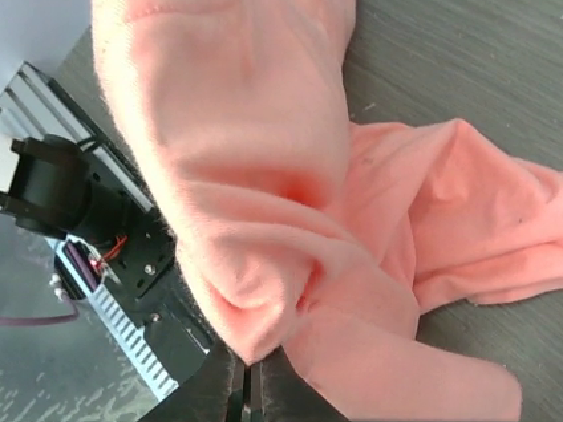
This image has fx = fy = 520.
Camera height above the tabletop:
0.428 m
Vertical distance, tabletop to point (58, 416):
0.000 m
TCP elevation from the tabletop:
0.295 m
